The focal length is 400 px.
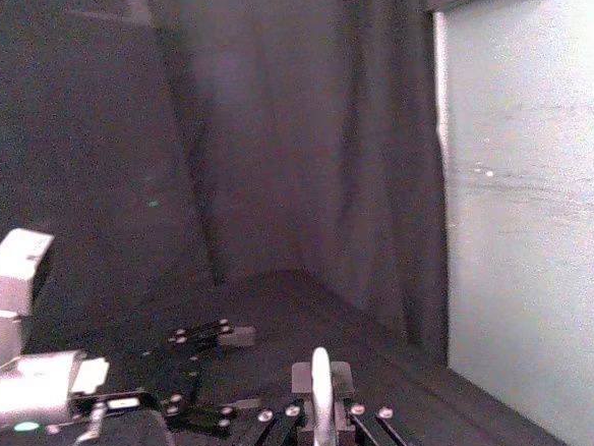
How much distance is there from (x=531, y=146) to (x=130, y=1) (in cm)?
68.6

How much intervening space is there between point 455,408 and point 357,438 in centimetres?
34.7

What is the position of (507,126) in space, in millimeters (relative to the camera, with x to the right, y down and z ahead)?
(352, -161, 672)

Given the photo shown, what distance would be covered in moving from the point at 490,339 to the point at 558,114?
17.42 inches

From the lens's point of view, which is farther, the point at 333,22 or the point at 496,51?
the point at 333,22

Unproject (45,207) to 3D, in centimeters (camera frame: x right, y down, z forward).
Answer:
(-42.5, -2.7, 66.8)

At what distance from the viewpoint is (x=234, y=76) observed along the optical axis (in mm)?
724

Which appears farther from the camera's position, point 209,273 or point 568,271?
point 209,273

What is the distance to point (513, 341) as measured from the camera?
2.463 ft

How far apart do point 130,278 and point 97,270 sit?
0.060 metres

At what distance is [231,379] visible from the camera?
0.520 m

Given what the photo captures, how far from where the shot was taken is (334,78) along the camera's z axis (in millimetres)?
759

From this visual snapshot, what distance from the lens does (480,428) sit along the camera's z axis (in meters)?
0.393

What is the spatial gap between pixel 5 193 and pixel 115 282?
23.1cm

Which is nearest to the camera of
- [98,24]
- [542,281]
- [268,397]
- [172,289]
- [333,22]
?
[268,397]

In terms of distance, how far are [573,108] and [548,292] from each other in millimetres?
297

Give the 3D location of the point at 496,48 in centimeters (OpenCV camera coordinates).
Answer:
(32.9, -28.8, 65.9)

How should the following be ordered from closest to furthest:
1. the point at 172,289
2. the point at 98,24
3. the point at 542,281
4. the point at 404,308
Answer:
the point at 98,24
the point at 542,281
the point at 172,289
the point at 404,308

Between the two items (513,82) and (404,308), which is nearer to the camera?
(513,82)

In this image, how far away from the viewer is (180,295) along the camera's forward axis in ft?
2.585

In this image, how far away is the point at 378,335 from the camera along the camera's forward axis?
0.580m

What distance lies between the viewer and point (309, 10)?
0.719 m

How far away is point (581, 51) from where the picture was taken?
1.809ft
